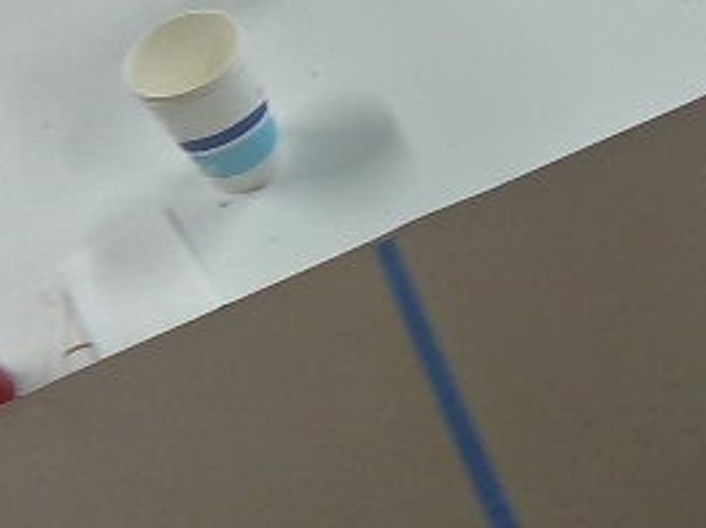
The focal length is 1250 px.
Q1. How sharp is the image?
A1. Somewhat soft and blurry

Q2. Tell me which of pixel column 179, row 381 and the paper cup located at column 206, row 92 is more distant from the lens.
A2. the paper cup located at column 206, row 92

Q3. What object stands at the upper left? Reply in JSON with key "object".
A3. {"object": "paper cup"}

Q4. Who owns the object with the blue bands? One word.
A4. Unknown

